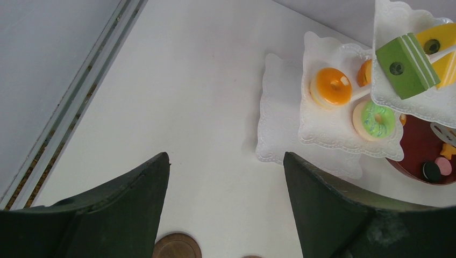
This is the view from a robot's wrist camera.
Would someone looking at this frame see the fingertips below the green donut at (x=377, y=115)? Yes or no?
yes
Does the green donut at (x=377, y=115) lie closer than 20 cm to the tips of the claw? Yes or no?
no
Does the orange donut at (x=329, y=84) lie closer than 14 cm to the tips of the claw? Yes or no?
no
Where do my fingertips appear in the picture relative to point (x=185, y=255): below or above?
above
